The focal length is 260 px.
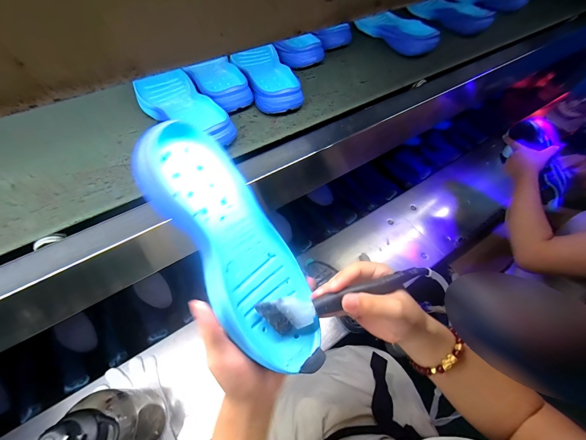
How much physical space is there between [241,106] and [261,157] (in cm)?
10.9

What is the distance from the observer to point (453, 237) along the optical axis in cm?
83.1

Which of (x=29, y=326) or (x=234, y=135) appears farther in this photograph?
(x=29, y=326)

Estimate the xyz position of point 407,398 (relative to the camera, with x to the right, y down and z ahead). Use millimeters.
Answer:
(188, 291, 424)

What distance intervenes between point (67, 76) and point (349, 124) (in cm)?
39.9

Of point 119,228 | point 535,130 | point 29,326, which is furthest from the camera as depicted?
point 535,130

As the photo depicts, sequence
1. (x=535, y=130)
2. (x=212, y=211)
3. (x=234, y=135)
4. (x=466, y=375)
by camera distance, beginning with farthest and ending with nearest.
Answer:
1. (x=535, y=130)
2. (x=234, y=135)
3. (x=466, y=375)
4. (x=212, y=211)

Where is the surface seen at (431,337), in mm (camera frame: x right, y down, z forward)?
(143, 120, 267)

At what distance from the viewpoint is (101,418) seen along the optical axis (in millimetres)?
380

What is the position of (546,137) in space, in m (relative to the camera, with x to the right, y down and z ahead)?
(0.714, -0.232, 0.732)

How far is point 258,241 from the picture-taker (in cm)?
26.8

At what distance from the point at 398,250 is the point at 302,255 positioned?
0.976 feet

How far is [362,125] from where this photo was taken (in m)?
0.430

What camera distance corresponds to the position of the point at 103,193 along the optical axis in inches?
13.18

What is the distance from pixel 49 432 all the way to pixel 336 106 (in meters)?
0.640

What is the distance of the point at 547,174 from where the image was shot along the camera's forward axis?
2.282 feet

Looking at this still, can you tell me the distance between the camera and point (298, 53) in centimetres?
50.1

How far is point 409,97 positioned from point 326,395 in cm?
52.5

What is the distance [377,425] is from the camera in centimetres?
36.7

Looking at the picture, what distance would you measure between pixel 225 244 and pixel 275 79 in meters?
0.351

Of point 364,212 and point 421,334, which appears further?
point 364,212

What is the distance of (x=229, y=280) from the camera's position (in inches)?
9.18
